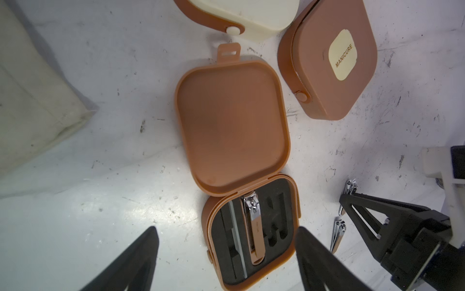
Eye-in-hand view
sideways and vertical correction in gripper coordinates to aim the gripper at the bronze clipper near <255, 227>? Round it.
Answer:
0.03 m to the right; 0.06 m down
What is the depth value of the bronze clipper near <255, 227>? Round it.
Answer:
0.17 m
